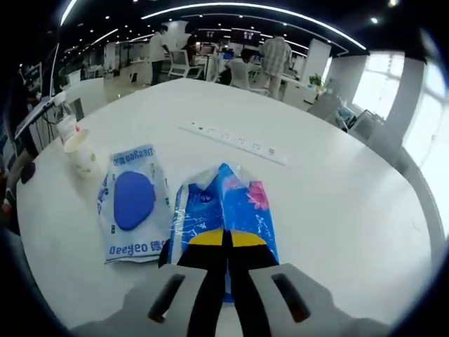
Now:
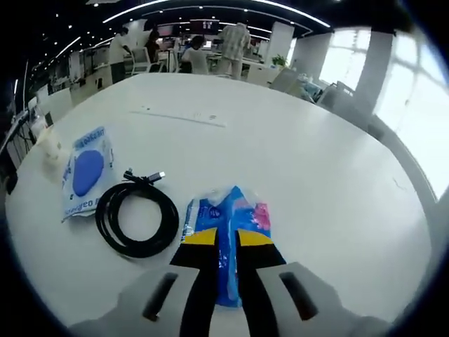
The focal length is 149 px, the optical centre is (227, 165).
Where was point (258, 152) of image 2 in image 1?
[315, 199]
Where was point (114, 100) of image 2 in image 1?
[156, 106]
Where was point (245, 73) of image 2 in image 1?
[281, 88]
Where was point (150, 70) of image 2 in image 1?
[188, 74]
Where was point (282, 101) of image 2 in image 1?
[327, 134]
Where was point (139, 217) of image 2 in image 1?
hidden
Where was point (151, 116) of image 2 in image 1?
[206, 139]
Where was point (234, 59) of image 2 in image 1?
[275, 75]
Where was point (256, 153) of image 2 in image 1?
[313, 201]
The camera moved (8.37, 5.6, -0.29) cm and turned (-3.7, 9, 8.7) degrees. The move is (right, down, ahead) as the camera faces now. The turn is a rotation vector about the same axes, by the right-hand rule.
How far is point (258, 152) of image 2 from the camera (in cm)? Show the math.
In image 1: (315, 199)
Lens distortion: too large to triangulate
Depth by eye ≈ 30.2 cm
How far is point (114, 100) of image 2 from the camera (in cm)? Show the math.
In image 1: (156, 106)
Lens distortion: too large to triangulate
Depth by eye ≈ 41.6 cm
